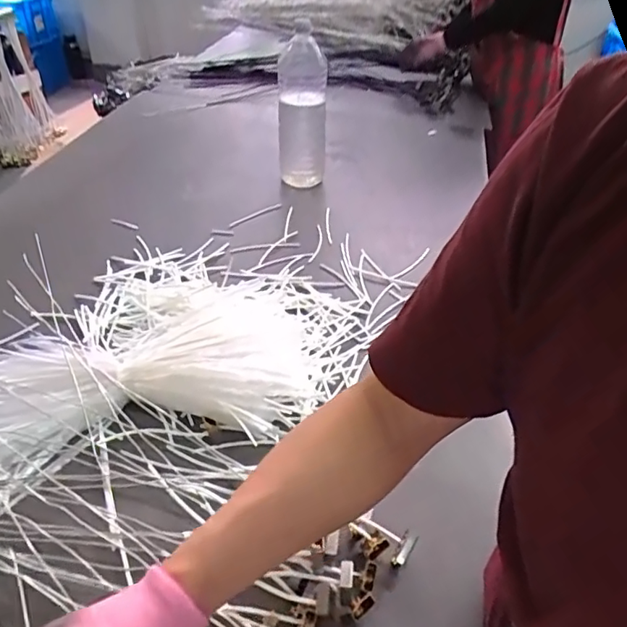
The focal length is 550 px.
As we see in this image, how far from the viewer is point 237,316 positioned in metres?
0.75

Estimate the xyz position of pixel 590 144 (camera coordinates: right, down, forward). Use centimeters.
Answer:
(12.9, -7.9, 25.6)

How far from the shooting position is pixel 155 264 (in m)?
0.92

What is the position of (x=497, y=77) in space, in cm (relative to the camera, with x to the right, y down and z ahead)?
(52.7, -67.6, 157.0)

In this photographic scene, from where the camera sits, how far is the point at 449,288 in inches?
13.46

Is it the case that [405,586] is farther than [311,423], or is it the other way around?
[405,586]

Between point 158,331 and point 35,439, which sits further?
point 158,331

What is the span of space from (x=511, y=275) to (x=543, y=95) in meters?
1.49

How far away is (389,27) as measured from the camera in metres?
1.97

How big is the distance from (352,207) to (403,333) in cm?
76.4

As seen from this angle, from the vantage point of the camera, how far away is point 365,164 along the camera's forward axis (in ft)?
4.06

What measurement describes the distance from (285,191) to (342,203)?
13.5 centimetres

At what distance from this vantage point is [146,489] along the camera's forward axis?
603 mm

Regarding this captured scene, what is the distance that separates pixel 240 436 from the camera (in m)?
0.67

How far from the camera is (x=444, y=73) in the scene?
5.659ft

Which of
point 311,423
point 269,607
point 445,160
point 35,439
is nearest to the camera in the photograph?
point 311,423

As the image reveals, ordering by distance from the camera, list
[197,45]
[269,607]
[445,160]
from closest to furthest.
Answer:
[269,607] → [445,160] → [197,45]

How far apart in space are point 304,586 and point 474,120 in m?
1.40

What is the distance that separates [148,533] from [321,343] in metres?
0.35

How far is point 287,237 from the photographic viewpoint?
3.317ft

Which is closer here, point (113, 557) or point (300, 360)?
point (113, 557)

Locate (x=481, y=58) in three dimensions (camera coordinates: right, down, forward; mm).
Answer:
(505, -770, 1656)

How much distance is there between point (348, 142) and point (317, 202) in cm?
36.3
